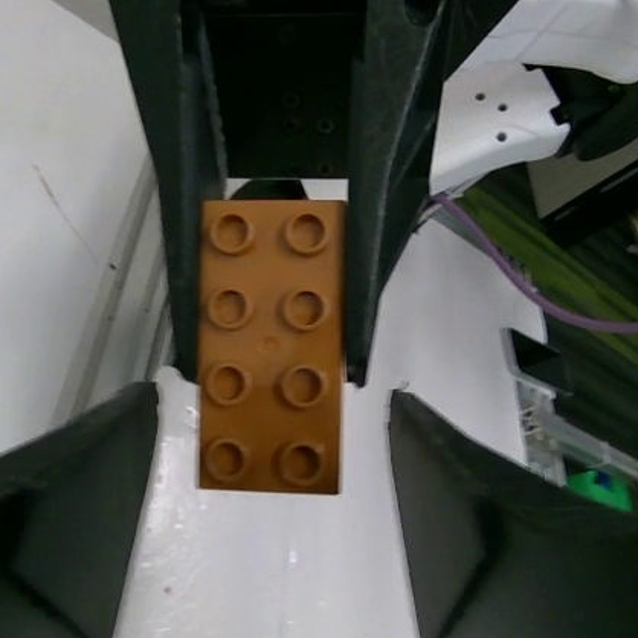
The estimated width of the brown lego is 3.1 centimetres.
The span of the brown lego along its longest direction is 6.2 centimetres.
